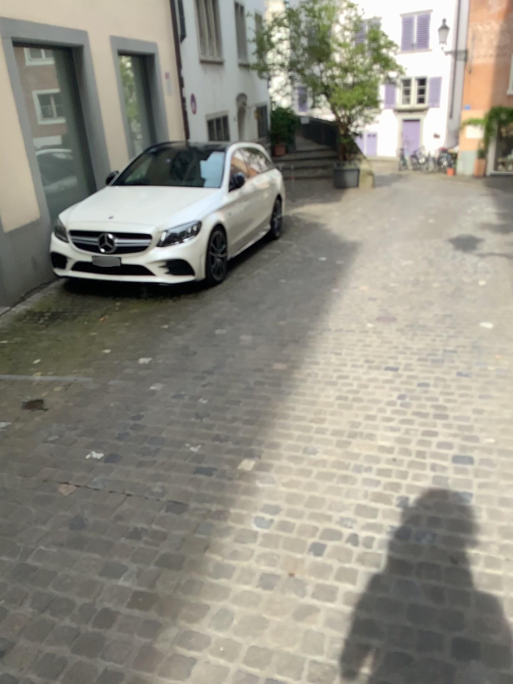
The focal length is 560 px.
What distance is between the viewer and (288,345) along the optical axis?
13.9ft

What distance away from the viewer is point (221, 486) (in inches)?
102

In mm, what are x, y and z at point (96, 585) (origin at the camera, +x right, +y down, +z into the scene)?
(-577, 908, 2041)

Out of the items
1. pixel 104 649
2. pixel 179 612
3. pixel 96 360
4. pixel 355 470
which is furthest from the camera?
pixel 96 360

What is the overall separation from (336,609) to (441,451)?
1132mm

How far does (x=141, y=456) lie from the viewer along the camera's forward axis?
286 centimetres

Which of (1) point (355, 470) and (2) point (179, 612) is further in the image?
(1) point (355, 470)

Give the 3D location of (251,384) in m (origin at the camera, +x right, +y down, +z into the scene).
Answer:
(-0.03, 0.32, 3.61)

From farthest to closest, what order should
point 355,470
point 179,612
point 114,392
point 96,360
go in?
1. point 96,360
2. point 114,392
3. point 355,470
4. point 179,612

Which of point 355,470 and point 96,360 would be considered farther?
point 96,360

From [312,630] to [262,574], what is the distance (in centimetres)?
30

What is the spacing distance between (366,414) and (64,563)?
174cm

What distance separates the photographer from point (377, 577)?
6.61 ft

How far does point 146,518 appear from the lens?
2393mm

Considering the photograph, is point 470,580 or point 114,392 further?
point 114,392

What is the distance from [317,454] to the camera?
279 centimetres

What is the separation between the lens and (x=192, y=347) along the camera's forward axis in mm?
4312

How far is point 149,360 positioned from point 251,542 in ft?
6.99

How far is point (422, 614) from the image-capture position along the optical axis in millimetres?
1850

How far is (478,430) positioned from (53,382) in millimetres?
2720

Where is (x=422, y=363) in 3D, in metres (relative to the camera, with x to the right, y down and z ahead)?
(1.11, 0.19, 3.76)

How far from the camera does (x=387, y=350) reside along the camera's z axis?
13.2 ft

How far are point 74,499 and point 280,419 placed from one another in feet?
3.84
